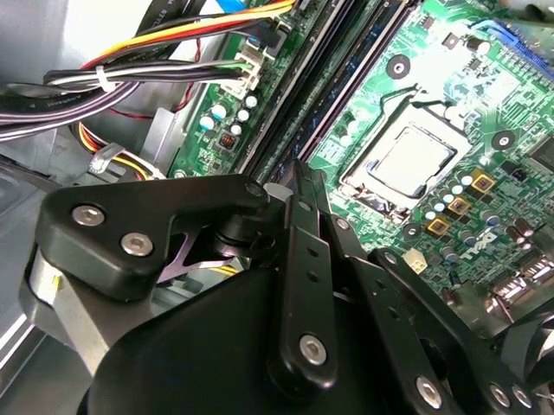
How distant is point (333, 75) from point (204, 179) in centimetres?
10.1

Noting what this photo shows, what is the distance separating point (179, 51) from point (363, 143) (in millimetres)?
115

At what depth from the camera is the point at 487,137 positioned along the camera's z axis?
0.190 metres

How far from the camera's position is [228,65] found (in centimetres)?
14.9

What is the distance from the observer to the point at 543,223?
21.8 cm

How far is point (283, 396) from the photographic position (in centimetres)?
5.9

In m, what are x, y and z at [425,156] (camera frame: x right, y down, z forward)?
(0.085, -0.028, 0.194)

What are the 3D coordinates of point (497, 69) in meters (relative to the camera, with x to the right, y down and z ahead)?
(0.112, -0.069, 0.171)

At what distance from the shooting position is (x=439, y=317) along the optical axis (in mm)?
98

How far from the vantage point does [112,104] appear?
0.146 m

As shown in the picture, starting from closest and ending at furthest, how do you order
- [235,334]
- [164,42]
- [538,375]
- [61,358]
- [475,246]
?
[235,334], [164,42], [538,375], [61,358], [475,246]

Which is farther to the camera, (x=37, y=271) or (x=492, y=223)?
(x=492, y=223)

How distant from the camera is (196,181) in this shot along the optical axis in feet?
0.338

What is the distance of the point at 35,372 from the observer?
191mm

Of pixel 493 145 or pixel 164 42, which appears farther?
pixel 493 145

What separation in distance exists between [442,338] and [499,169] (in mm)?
148

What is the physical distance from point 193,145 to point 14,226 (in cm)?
9.9

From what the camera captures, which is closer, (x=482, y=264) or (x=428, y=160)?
(x=428, y=160)

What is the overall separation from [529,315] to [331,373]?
0.192 metres

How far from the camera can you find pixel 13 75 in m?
0.205

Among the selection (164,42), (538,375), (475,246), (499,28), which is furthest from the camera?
(475,246)

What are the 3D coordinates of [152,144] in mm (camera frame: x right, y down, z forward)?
(-76, -38, 212)

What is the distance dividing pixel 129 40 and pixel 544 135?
213 millimetres
